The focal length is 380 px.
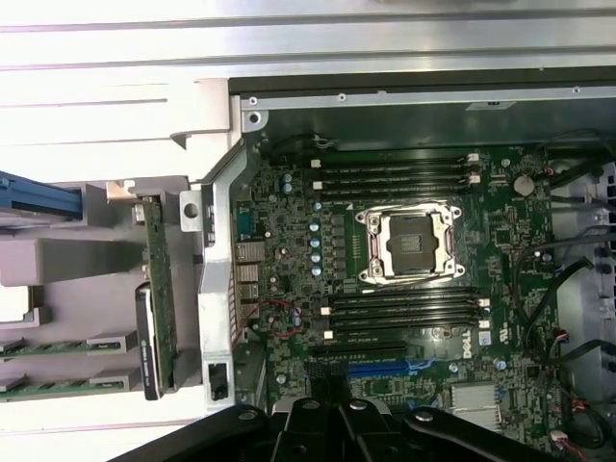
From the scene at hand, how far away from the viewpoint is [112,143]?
0.378m

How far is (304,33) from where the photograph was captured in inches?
15.21

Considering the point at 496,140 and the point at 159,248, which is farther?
the point at 496,140

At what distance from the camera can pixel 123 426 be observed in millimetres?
369

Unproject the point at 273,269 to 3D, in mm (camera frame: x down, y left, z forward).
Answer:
(33, 31, 358)

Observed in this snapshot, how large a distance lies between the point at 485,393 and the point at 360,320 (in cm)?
13.7

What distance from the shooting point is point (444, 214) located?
1.187 feet

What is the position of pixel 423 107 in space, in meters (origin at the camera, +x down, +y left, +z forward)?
(-0.077, -0.070, 0.226)

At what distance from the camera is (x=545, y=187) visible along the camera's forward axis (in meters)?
0.368

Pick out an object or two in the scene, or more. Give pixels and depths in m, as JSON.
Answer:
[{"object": "ram", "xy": [48, 384], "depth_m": 0.352}]

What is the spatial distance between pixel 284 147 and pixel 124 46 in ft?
0.687

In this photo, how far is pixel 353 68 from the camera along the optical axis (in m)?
0.387

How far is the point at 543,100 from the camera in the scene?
0.724ft

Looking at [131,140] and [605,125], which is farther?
[131,140]

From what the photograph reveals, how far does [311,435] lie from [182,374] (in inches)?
11.39

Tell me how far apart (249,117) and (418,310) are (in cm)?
24.3

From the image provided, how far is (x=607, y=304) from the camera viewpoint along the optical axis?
0.377 meters
